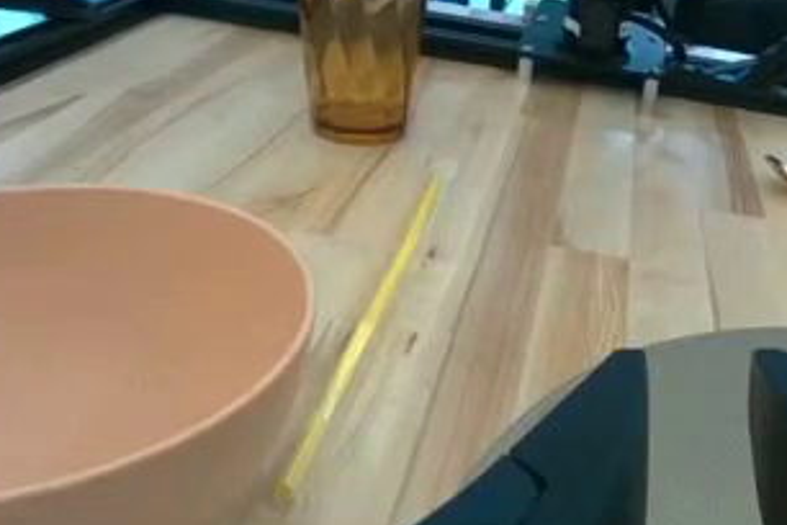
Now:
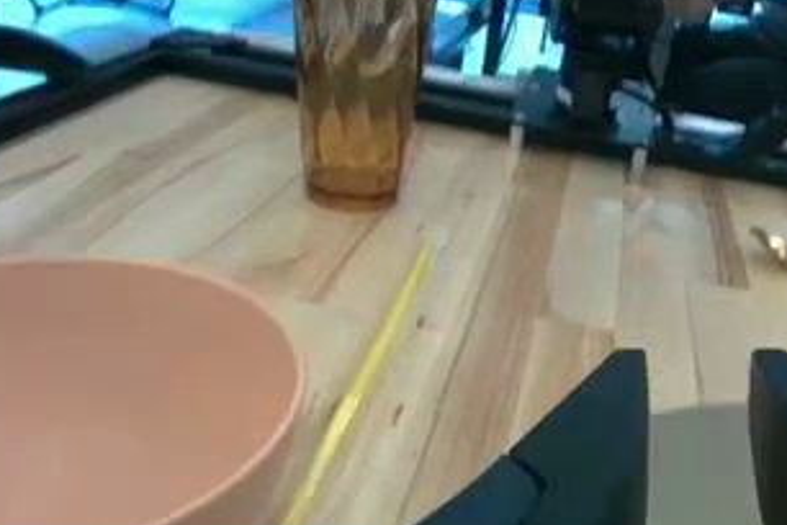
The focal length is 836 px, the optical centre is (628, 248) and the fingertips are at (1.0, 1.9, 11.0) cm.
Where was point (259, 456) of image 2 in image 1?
[265, 383]
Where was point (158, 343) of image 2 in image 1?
[167, 271]
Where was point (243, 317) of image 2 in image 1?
[254, 245]
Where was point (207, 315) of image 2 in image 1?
[217, 243]
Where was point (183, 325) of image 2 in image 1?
[192, 252]
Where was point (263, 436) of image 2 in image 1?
[269, 363]
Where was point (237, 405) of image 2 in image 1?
[243, 331]
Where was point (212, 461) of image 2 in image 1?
[217, 386]
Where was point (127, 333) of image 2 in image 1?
[136, 261]
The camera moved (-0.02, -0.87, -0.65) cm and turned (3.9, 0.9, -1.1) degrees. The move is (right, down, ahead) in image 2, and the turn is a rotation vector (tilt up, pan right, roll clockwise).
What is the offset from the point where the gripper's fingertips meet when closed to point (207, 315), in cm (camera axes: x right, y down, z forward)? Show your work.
Match in image 1: (217, 243)
Lens distortion: small
With the camera's turn undone = (217, 243) rotated by (-3.9, -0.9, 1.1) degrees = (200, 292)
Parallax in y = 292 − 315 = -23 px
Pixels from centre = 292 − 248 = 44 px
Depth = (focal length × move down − pixels from centre × move ahead) ÷ parallax = (836 × (-0.87) − 44 × (-0.65)) ÷ (-23) = (-727.32 − (-28.6)) ÷ (-23) = -698.72 ÷ (-23) = 30.4 cm
Right of the camera = (x − centre x) × depth ÷ focal length = (207 − 628) × 30.4 ÷ 836 = -15.3 cm
Down from the camera = (y − centre y) × depth ÷ focal length = (315 − 248) × 30.4 ÷ 836 = 2.4 cm
Offset = (right, down, depth) − fingertips = (-15.3, 2.4, 30.4) − (1.0, 1.9, 11.0) = (-16.3, 0.5, 19.4) cm
Would the fingertips close on that exact spot? no
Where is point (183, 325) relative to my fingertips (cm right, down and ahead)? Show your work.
Match in image 1: (192, 252)
Lens distortion: small
With the camera's turn undone = (192, 252) rotated by (-3.9, -0.9, 1.1) degrees = (174, 301)
Parallax in y = 301 − 325 = -24 px
Pixels from centre = 301 − 248 = 53 px
Depth = (focal length × move down − pixels from centre × move ahead) ÷ parallax = (836 × (-0.87) − 53 × (-0.65)) ÷ (-24) = (-727.32 − (-34.45)) ÷ (-24) = -692.87 ÷ (-24) = 28.9 cm
Right of the camera ≈ -15.6 cm
Down from the camera ≈ 2.7 cm
Offset = (right, down, depth) − fingertips = (-15.6, 2.7, 28.9) − (1.0, 1.9, 11.0) = (-16.6, 0.8, 17.9) cm
Would the fingertips close on that exact spot? no
